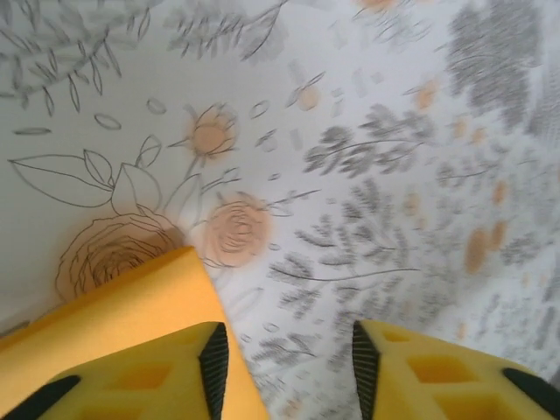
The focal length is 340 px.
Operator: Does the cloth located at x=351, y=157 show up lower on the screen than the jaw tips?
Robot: nope
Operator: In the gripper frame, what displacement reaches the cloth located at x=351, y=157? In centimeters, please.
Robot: right: 3.1 centimeters; up: 2.2 centimeters; forward: 9.3 centimeters
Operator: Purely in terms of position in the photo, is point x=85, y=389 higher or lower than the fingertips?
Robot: lower
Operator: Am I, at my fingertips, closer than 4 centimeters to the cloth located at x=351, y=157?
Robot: nope
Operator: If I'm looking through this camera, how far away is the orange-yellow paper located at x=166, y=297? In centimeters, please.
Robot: ~11.7 centimeters
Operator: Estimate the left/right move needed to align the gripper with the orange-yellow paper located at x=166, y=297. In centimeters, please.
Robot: left: 4.2 centimeters
